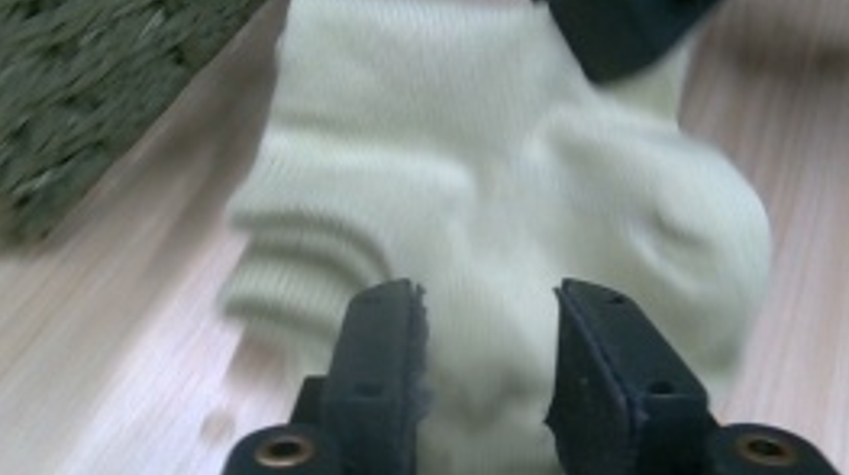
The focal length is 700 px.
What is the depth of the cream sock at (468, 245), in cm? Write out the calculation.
True span ~ 7.7 cm
Edges: (249, 179), (747, 329)
Span in pixels = sqrt((747 - 249)**2 + (329 - 179)**2) = 520 px
Depth = focal length * true span / span in pixels = 700 * 7.7 / 520 = 10.4 cm
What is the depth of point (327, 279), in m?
0.109
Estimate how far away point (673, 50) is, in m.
0.123
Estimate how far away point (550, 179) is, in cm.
11.1
